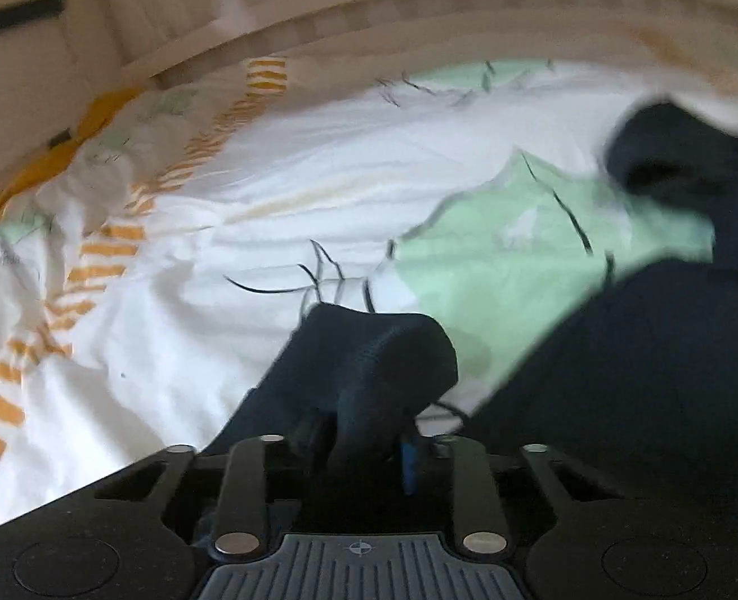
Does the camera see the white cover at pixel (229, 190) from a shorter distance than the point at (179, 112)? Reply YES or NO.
YES

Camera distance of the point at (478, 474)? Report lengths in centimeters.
approx. 7.9 cm

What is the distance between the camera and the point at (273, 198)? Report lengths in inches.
approx. 12.9 in

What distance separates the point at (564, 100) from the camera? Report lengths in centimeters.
approx. 32.0 cm

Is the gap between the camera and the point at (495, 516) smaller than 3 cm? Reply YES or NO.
NO

